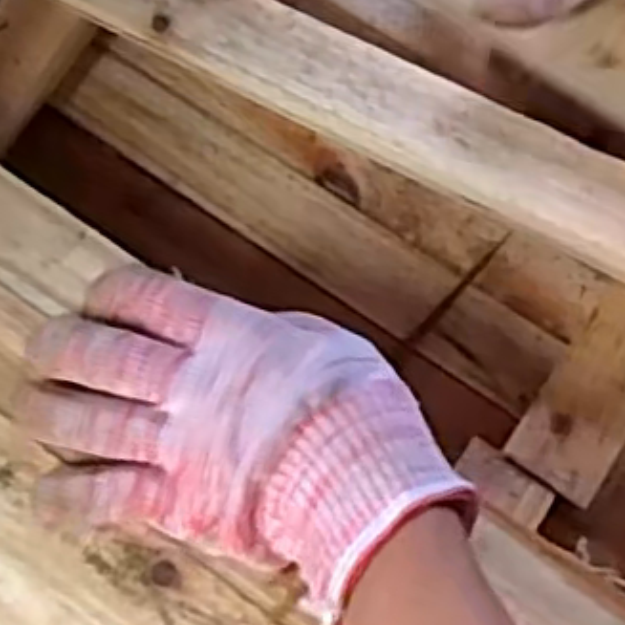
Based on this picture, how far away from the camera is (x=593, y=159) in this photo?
46.7 cm

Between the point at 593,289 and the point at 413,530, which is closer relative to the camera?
the point at 413,530

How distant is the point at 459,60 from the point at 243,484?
251mm

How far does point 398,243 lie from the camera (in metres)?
0.531

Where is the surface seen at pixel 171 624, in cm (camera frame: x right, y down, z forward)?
(-5.4, 11.9, 44.6)

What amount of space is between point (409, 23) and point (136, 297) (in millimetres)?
205

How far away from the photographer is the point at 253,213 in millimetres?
539

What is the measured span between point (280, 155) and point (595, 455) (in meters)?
0.205

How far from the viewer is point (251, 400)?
40.8 cm

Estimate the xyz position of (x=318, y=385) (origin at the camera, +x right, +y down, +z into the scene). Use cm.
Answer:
(0.2, 2.6, 40.4)

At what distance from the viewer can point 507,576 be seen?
1.449 ft

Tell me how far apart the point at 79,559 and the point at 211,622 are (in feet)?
0.190

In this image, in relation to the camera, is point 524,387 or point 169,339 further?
point 524,387

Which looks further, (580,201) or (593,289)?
(593,289)

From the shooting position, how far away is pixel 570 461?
476 mm

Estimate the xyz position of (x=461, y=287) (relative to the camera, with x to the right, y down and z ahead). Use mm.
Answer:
(71, -12, 523)

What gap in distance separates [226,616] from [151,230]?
0.190 meters

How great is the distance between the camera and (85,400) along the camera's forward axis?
44.4 centimetres

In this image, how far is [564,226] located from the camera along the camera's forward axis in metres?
0.461

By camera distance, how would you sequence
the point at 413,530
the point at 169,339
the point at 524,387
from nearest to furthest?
the point at 413,530 → the point at 169,339 → the point at 524,387

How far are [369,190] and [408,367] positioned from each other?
8.8cm

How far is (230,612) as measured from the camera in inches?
17.57

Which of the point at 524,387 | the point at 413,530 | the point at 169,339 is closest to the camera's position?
the point at 413,530
